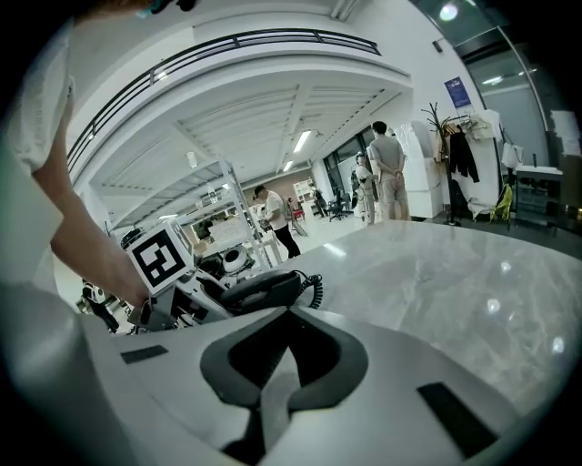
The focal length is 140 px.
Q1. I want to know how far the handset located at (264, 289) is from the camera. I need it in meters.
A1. 0.21 m.

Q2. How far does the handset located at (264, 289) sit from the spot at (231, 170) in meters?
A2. 1.84 m.

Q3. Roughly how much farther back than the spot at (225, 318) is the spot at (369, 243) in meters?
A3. 0.23 m.

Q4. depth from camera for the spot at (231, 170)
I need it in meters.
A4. 1.62 m.

